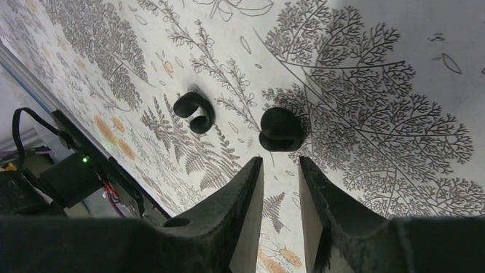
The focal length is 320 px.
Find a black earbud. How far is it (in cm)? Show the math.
Location: (192, 101)
Edges: (182, 97), (210, 127)
Size in pixels = sqrt((210 - 182)^2 + (127 - 97)^2) = 41 px
Actual size: about 2.5 cm
Distance = focal length * actual size / size in pixels = 320 * 2.5 / 41 = 19.5 cm
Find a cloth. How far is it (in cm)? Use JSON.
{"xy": [415, 45], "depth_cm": 10.0}
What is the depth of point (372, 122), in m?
0.13
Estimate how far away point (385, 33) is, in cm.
10.4
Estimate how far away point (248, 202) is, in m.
0.10
